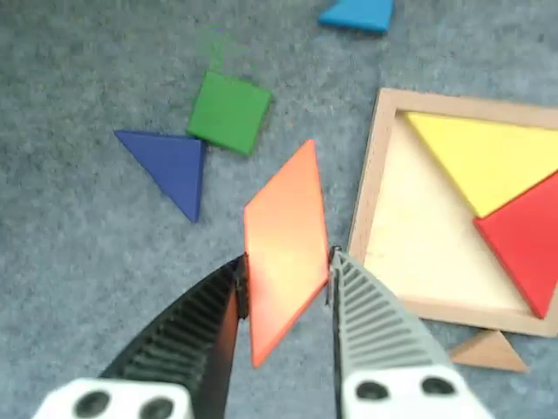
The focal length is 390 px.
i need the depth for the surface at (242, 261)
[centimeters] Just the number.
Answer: 12.4
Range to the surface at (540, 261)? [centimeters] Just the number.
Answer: 20.7
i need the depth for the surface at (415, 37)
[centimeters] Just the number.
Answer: 19.6
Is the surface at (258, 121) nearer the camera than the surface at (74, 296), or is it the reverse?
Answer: surface at (258, 121)
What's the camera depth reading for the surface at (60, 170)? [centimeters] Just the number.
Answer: 22.6
